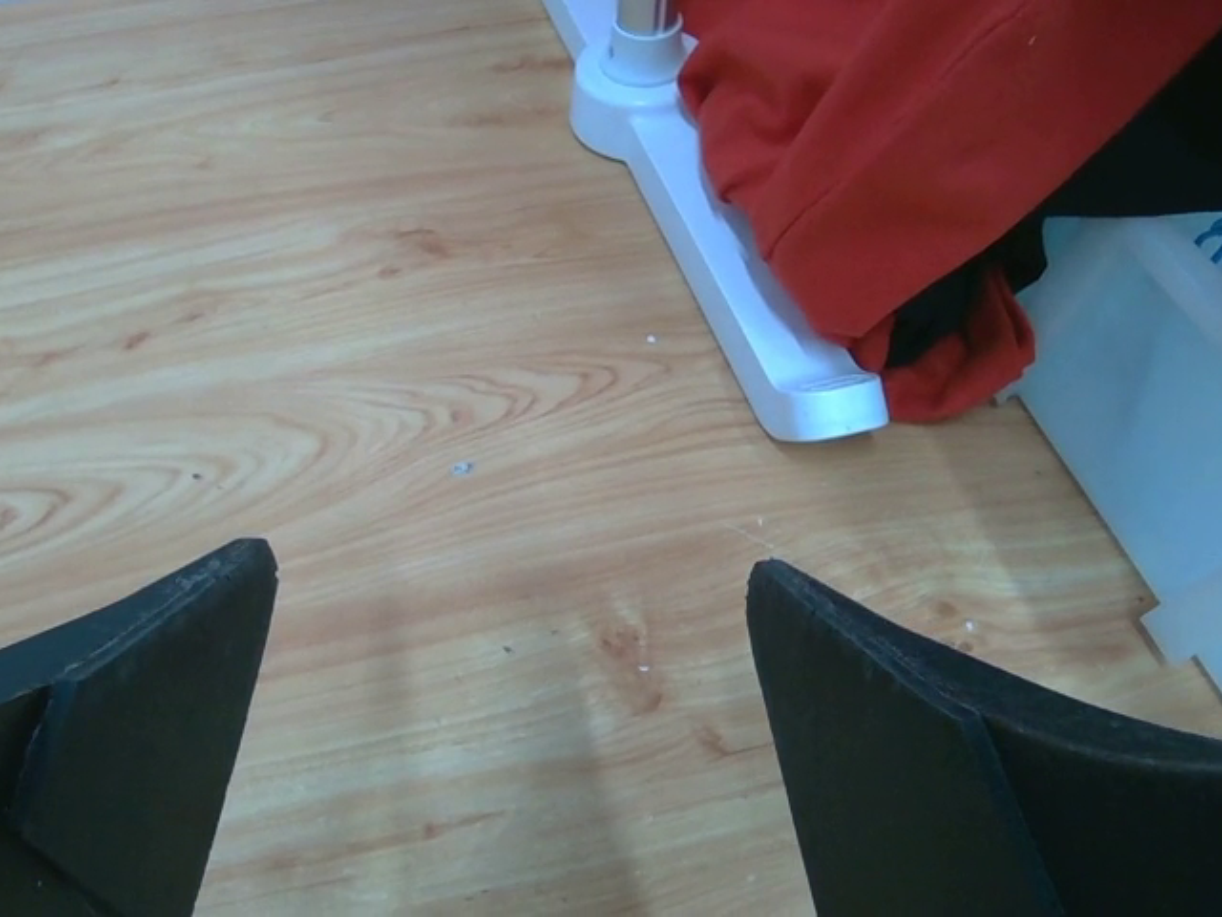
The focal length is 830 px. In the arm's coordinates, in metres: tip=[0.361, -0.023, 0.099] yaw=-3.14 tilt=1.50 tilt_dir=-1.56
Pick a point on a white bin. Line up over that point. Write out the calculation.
White bin: at (1165, 383)
Spot straight below the gripper: (536, 727)
Gap right in the image ~ 0.164 m
Gap up in the image ~ 0.072 m
Image right, in the arm's axes = (cos(yaw), sin(yaw)) = (cos(-3.14), sin(-3.14)) = (-1.000, -0.002)
Image up, in the arm's axes = (-sin(yaw), cos(yaw)) = (0.002, -1.000)
Move = gap right * image right + gap up * image up = 0.164 * (-1.000, -0.002) + 0.072 * (0.002, -1.000) = (-0.164, -0.072) m
Goal = tip + move = (0.361, -0.023) + (-0.164, -0.072) = (0.197, -0.095) m
Distance to move = sqrt((-0.164)**2 + (-0.072)**2) = 0.179 m
Lined up already (within 0.02 m)? 0.179 >= 0.02, so no
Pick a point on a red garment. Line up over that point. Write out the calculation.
Red garment: at (902, 115)
Spot straight below the gripper: (536, 727)
Gap right in the image ~ 0.087 m
Gap up in the image ~ 0.101 m
Image right, in the arm's axes = (cos(yaw), sin(yaw)) = (cos(-3.14), sin(-3.14)) = (-1.000, -0.002)
Image up, in the arm's axes = (-sin(yaw), cos(yaw)) = (0.002, -1.000)
Move = gap right * image right + gap up * image up = 0.087 * (-1.000, -0.002) + 0.101 * (0.002, -1.000) = (-0.087, -0.101) m
Goal = tip + move = (0.361, -0.023) + (-0.087, -0.101) = (0.274, -0.124) m
Distance to move = sqrt((-0.087)**2 + (-0.101)**2) = 0.133 m
Lined up already (within 0.02 m)? 0.133 >= 0.02, so no
